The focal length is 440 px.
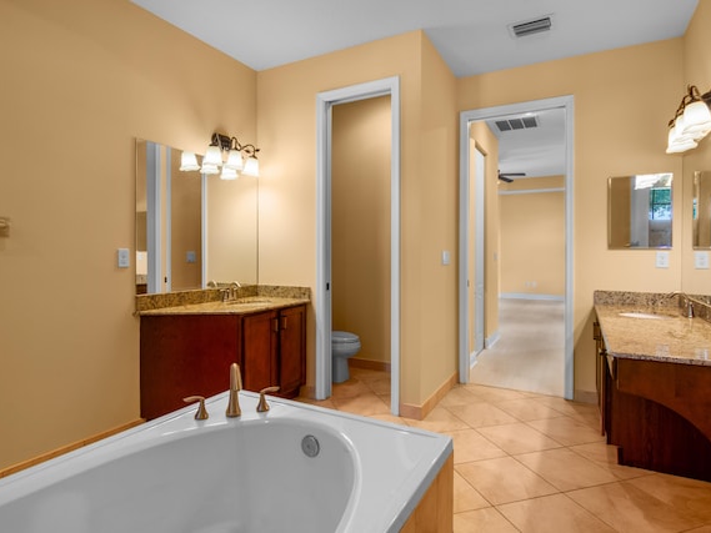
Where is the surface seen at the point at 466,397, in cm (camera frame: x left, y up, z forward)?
(-87, -103, 346)

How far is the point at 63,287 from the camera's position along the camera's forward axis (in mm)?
2321

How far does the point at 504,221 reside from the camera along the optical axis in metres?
10.3

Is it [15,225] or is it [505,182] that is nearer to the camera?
[15,225]

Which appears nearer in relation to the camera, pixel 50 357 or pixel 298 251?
pixel 50 357

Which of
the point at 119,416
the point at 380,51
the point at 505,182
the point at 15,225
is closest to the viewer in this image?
the point at 15,225

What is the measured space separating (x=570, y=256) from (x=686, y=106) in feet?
4.05

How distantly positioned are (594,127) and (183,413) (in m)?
3.33

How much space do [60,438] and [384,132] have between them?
3.45 meters

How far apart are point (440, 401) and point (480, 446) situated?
77 centimetres

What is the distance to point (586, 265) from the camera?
3.32m

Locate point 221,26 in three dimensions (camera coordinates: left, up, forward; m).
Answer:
(0.90, 1.61, 2.95)

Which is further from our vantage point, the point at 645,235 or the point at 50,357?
the point at 645,235

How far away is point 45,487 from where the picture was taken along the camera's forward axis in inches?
48.1

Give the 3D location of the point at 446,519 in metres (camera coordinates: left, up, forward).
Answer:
(-0.29, -0.80, 1.38)

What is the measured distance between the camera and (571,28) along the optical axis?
295 cm

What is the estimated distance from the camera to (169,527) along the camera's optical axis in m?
1.48

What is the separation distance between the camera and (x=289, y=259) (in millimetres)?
3537

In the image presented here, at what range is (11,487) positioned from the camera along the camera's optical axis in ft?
3.91

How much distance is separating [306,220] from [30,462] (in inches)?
87.5

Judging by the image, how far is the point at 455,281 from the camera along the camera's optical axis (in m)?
3.75

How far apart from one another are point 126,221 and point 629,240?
3.40m

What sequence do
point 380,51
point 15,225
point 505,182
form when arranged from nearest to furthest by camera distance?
point 15,225 < point 380,51 < point 505,182
